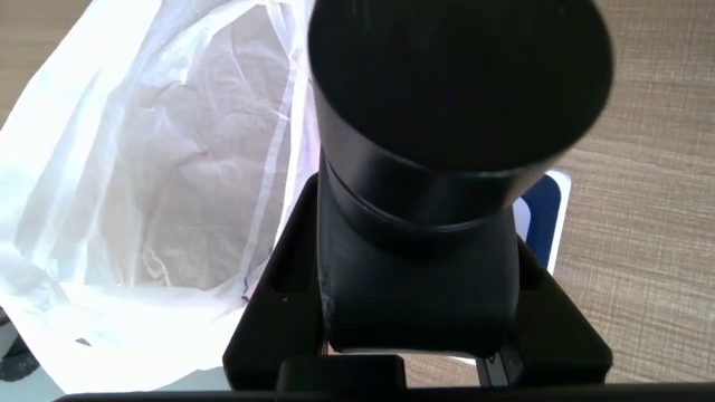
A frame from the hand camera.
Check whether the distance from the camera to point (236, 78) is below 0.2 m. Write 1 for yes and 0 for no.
0
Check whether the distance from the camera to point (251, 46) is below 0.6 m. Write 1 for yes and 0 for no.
1
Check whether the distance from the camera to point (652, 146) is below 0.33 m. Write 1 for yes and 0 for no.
1
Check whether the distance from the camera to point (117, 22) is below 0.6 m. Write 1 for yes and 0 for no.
1
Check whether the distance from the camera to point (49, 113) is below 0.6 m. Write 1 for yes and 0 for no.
1
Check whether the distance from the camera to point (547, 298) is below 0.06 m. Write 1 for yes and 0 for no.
0
